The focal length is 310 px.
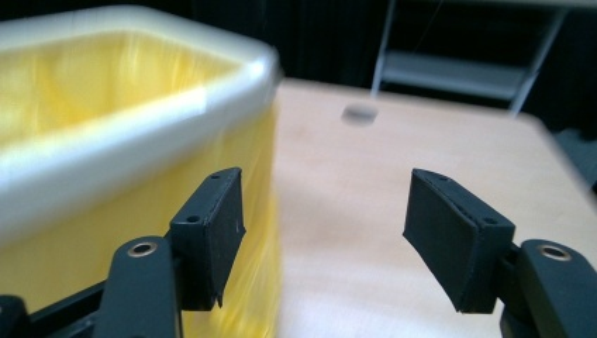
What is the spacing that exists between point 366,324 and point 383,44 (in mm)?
1710

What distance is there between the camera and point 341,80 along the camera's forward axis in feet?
6.752

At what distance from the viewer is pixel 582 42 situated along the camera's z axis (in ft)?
5.023

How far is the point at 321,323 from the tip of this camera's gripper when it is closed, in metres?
0.126

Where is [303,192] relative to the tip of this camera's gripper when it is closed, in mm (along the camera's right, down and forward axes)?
(-3, 16, 191)

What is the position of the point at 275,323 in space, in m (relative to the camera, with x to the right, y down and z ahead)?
(-0.015, 0.099, 0.196)

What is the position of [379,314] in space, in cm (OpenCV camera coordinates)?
(5.4, 9.7, 20.3)

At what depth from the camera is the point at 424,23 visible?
67.76 inches

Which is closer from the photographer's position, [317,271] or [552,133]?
[317,271]

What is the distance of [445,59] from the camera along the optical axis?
1.708 meters

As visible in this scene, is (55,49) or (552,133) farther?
(552,133)

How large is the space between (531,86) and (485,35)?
0.357m

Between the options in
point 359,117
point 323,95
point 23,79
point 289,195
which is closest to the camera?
point 23,79

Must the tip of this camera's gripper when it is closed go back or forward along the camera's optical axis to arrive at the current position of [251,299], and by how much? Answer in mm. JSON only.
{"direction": "forward", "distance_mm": 89}

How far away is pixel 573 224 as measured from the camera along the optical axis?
27.7 centimetres

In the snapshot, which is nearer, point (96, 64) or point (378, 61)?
point (96, 64)

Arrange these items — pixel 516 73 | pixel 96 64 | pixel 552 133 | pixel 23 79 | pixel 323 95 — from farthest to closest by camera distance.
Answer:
pixel 552 133 → pixel 516 73 → pixel 323 95 → pixel 96 64 → pixel 23 79

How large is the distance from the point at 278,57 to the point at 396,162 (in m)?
1.662

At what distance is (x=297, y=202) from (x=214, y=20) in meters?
1.377

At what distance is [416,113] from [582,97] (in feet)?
6.063

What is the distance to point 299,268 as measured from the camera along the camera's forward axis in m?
0.231

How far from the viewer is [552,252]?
0.062m

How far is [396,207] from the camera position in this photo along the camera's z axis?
288mm

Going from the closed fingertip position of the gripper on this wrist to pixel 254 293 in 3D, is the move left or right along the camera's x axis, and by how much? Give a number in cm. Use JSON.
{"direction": "left", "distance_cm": 3.8}

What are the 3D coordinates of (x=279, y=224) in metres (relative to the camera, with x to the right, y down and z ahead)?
(-0.016, 0.048, 0.267)

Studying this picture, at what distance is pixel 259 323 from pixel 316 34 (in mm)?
2091

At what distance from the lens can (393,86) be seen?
201.4cm
